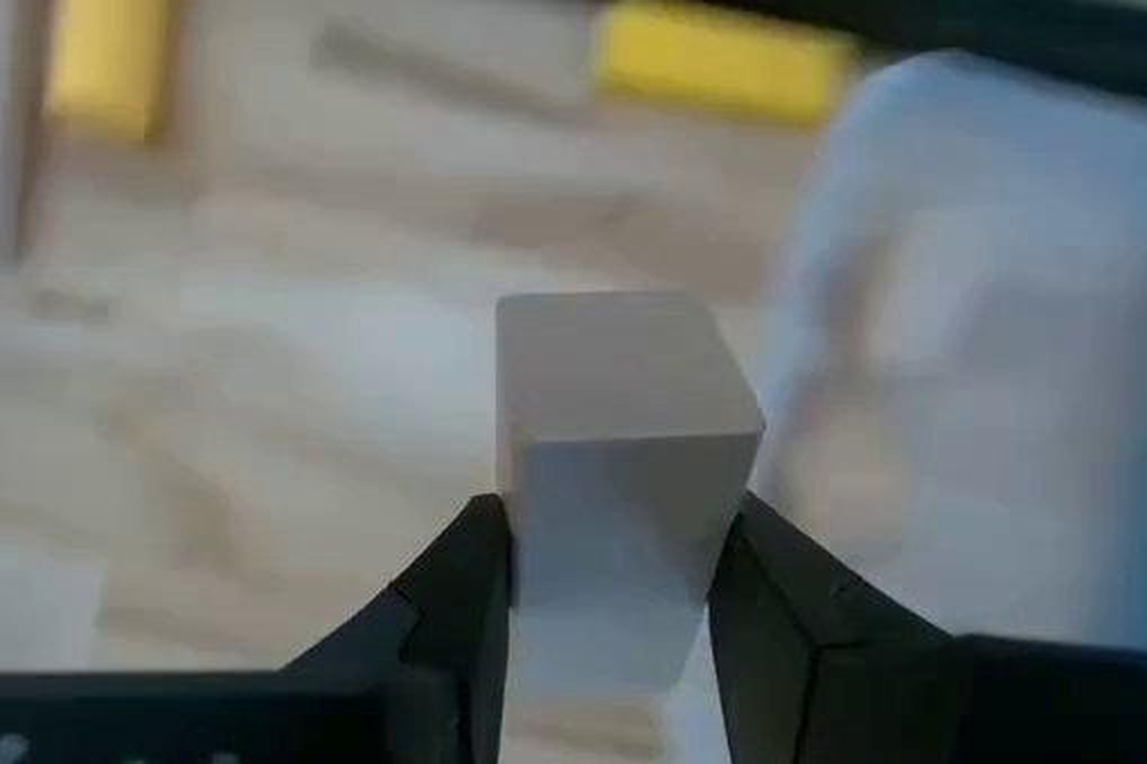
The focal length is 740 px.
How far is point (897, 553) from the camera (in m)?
0.234
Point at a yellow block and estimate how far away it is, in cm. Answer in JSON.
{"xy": [708, 57], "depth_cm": 23.4}
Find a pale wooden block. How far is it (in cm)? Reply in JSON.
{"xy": [632, 422], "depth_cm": 7.8}
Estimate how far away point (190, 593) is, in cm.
24.5
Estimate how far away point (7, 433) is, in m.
0.251
